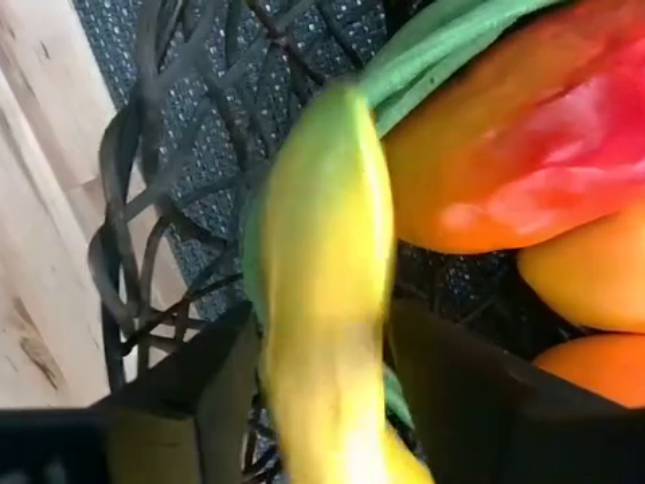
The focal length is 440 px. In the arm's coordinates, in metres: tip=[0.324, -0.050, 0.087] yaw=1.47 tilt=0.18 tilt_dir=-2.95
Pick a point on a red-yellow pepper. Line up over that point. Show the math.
Red-yellow pepper: pixel (575, 121)
Where the gripper would land: (330, 315)
Offset right in the image ~ 0.066 m
Offset up in the image ~ 0.049 m
Image right, in the arm's axes = (cos(yaw), sin(yaw)) = (cos(1.47), sin(1.47)) = (0.101, 0.995)
Image up, in the arm's axes = (-sin(yaw), cos(yaw)) = (-0.995, 0.101)
Move = offset right * image right + offset up * image up = 0.066 * (0.101, 0.995) + 0.049 * (-0.995, 0.101) = (-0.042, 0.071) m
Target = tip + move = (0.324, -0.050) + (-0.042, 0.071) = (0.282, 0.021) m
Distance to move = sqrt((-0.042)**2 + 0.071**2) = 0.082 m
Lined up before the move (within 0.02 m)? 0.082 >= 0.02, so no
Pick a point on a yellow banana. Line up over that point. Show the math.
Yellow banana: pixel (321, 242)
Where the gripper would land: (330, 315)
Offset right in the image ~ -0.002 m
Offset up in the image ~ 0.021 m
Image right, in the arm's axes = (cos(yaw), sin(yaw)) = (cos(1.47), sin(1.47)) = (0.101, 0.995)
Image up, in the arm's axes = (-sin(yaw), cos(yaw)) = (-0.995, 0.101)
Move = offset right * image right + offset up * image up = -0.002 * (0.101, 0.995) + 0.021 * (-0.995, 0.101) = (-0.021, 0.000) m
Target = tip + move = (0.324, -0.050) + (-0.021, 0.000) = (0.303, -0.050) m
Distance to move = sqrt((-0.021)**2 + 0.000**2) = 0.021 m
Lined up before the move (within 0.02 m)? 0.021 >= 0.02, so no
